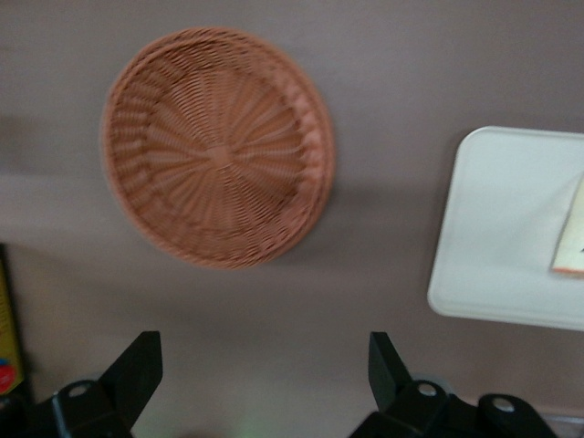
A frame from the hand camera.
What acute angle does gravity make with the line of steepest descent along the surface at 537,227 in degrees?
About 90°
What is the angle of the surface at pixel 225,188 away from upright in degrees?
About 89°
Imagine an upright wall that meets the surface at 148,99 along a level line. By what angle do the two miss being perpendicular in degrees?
About 58°
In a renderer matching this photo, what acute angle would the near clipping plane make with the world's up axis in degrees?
About 73°
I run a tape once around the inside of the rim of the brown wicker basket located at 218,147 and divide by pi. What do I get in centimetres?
About 27.4 cm
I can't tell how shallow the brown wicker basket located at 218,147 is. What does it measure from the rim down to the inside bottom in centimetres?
About 4.7 cm
